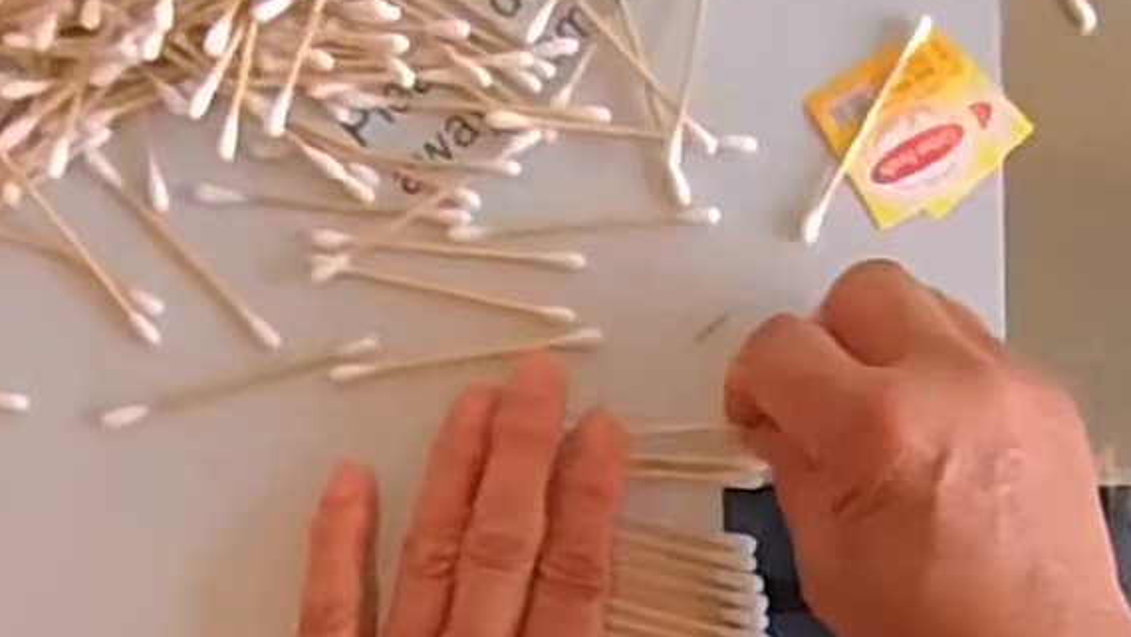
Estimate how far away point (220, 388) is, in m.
0.362
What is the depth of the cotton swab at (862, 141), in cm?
38.2
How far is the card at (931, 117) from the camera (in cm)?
38.8
